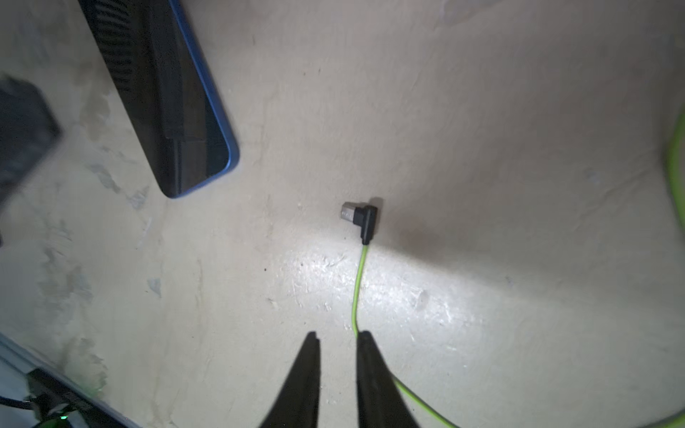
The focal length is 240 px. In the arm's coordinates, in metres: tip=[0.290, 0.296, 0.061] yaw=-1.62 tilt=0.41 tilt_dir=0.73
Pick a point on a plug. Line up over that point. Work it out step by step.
Plug: pixel (359, 218)
Where the gripper would land: (366, 286)
Error right in the picture ≈ -0.003 m
Error up in the picture ≈ 0.041 m
Picture right, in the arm's axes = (cos(yaw), sin(yaw)) = (cos(-1.62), sin(-1.62)) = (-0.049, -0.999)
Picture up, in the arm's axes = (-sin(yaw), cos(yaw)) = (0.999, -0.049)
Move = error right × picture right + error up × picture up = -0.003 × (-0.049, -0.999) + 0.041 × (0.999, -0.049) = (0.041, 0.001) m
New position = tip + move = (0.290, 0.296) + (0.041, 0.001) = (0.331, 0.297) m
Distance to move = √(0.041² + 0.001²) = 0.041 m
Lined up before moving (within 0.02 m)? 0.041 ≥ 0.02, so no
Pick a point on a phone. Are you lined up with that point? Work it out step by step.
Phone: pixel (178, 111)
Where the gripper would land: (366, 286)
Error right in the picture ≈ -0.128 m
Error up in the picture ≈ 0.100 m
Picture right, in the arm's axes = (cos(yaw), sin(yaw)) = (cos(-1.62), sin(-1.62)) = (-0.049, -0.999)
Picture up, in the arm's axes = (-sin(yaw), cos(yaw)) = (0.999, -0.049)
Move = error right × picture right + error up × picture up = -0.128 × (-0.049, -0.999) + 0.100 × (0.999, -0.049) = (0.106, 0.123) m
New position = tip + move = (0.290, 0.296) + (0.106, 0.123) = (0.396, 0.419) m
Distance to move = √(0.106² + 0.123²) = 0.162 m
Lined up (within 0.02 m)? 0.162 ≥ 0.02, so no
